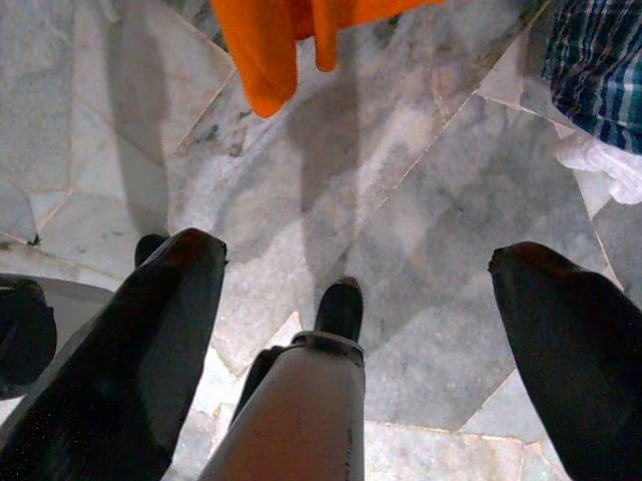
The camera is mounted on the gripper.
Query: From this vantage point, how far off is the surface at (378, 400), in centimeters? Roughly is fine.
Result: Somewhere near 63cm.
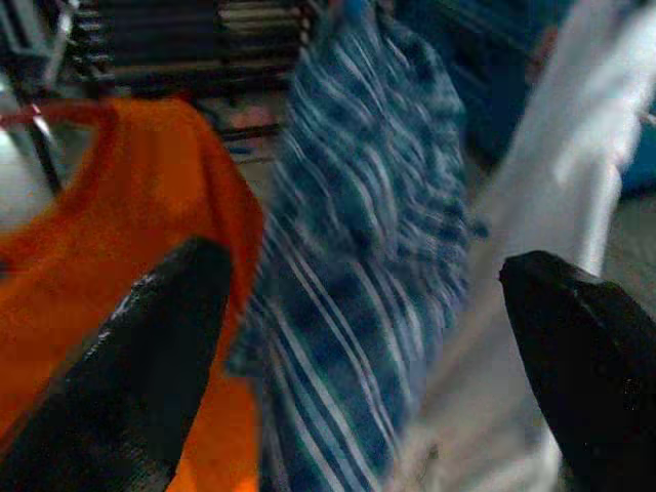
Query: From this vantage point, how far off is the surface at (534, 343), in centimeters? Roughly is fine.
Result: Somewhere near 9cm.
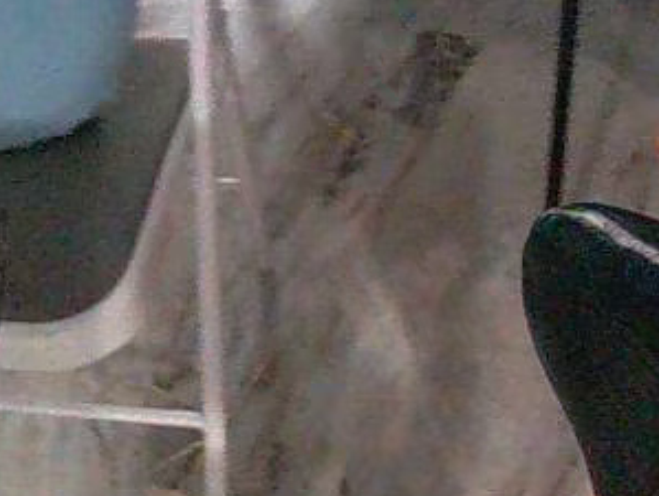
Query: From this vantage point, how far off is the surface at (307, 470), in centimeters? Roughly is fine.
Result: Somewhere near 93cm.
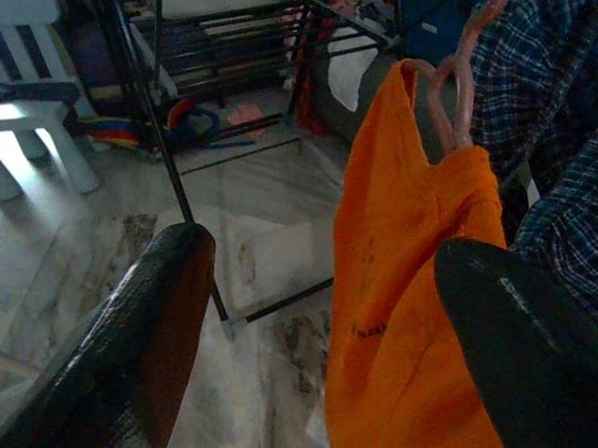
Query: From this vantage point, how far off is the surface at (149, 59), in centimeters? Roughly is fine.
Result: Somewhere near 75cm.
